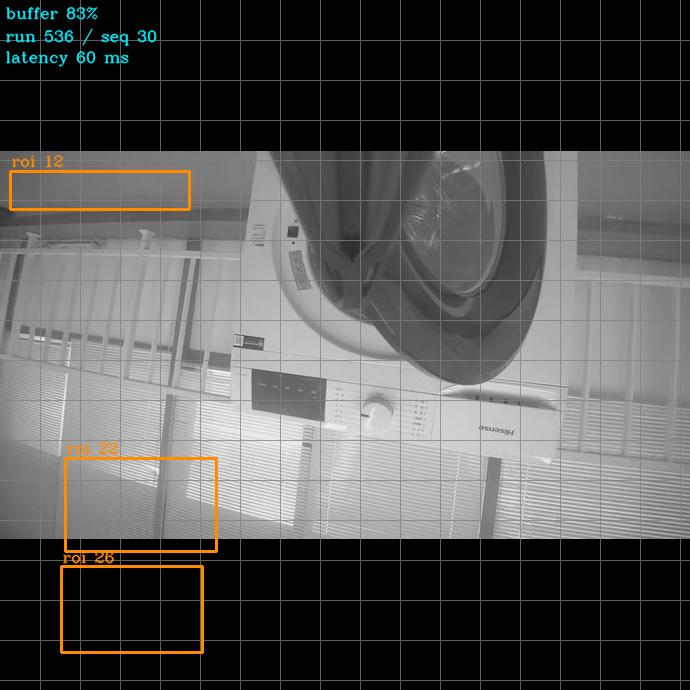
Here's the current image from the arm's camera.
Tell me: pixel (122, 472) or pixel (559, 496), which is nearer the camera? pixel (559, 496)
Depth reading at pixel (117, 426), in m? 1.46
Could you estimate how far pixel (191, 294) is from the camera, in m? 1.45
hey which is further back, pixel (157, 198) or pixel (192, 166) pixel (157, 198)
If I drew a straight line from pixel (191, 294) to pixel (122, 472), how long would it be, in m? 1.08
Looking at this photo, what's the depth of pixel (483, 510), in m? 1.17
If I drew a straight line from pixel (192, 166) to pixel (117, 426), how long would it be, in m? 1.42
